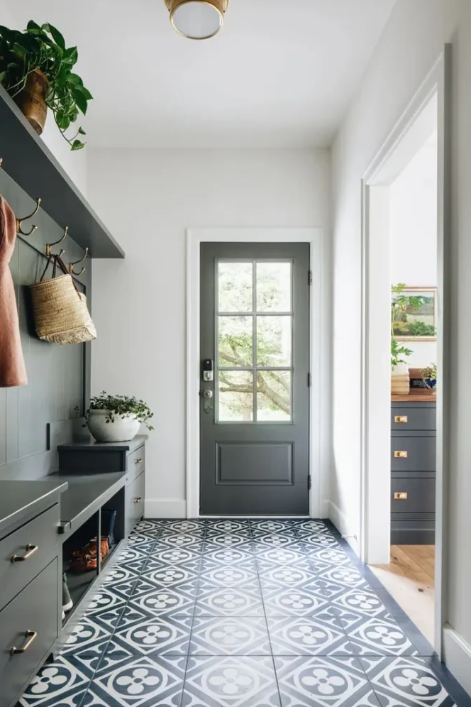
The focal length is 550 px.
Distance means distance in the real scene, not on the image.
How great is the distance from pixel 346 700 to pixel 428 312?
112 inches

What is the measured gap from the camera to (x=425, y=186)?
3986mm

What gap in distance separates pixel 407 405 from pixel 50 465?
2.09 meters

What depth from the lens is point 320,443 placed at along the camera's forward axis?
395 centimetres

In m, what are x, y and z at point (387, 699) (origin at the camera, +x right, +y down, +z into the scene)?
(0.48, 1.10, 1.75)

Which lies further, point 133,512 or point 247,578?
point 133,512

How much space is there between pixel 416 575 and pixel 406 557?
0.26 m

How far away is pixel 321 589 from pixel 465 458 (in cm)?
119

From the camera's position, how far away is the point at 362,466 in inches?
120

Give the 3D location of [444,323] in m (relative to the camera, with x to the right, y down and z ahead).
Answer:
(0.74, -0.11, 1.95)

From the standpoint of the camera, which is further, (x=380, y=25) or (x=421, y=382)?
(x=421, y=382)

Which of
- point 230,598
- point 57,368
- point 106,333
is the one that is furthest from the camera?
point 106,333

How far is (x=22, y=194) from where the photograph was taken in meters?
2.51

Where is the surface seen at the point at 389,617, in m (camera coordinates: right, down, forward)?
(0.66, 1.13, 2.35)

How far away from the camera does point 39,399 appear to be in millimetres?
2838

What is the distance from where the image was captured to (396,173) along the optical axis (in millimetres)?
2835

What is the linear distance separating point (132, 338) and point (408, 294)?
2.02m

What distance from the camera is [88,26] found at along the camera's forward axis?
8.60 feet

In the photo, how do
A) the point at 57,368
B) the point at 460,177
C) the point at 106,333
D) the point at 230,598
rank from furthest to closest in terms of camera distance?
the point at 106,333
the point at 57,368
the point at 230,598
the point at 460,177

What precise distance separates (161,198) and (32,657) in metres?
3.07

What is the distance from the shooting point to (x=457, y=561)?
1.88m

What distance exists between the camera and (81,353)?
12.2ft

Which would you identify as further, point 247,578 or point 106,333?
point 106,333
